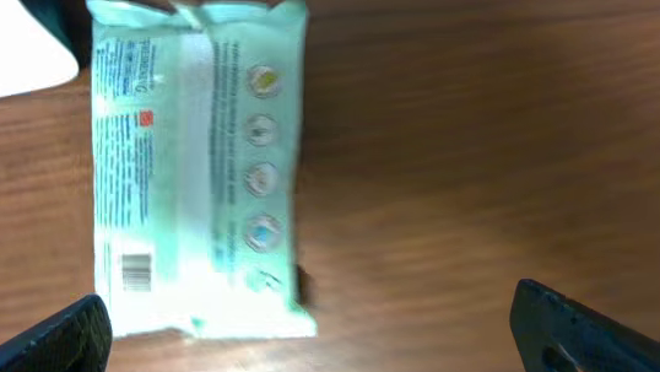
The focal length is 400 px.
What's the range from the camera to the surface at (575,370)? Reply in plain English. The surface at (575,370) appears at a camera distance of 8.3 cm.
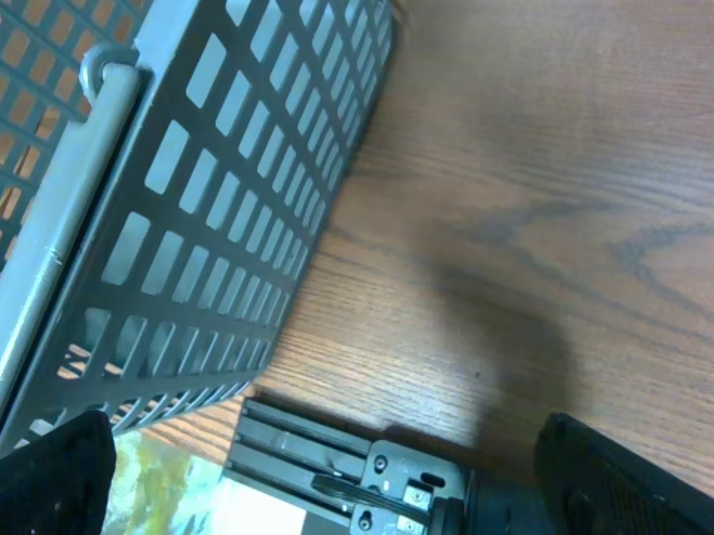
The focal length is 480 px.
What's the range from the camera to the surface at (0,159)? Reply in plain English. The surface at (0,159) appears at a camera distance of 32.0 cm.
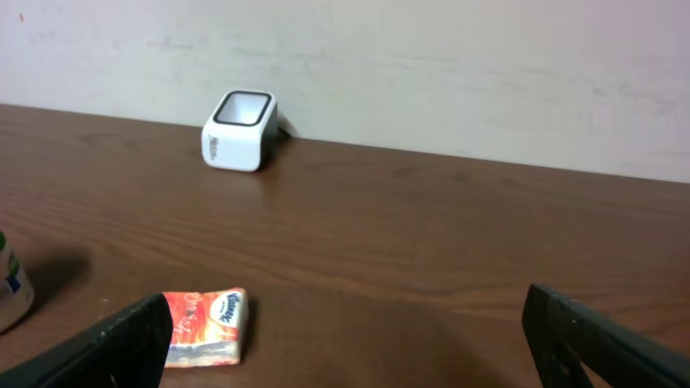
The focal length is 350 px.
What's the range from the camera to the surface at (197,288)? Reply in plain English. The surface at (197,288) appears at a camera distance of 31.6 cm.
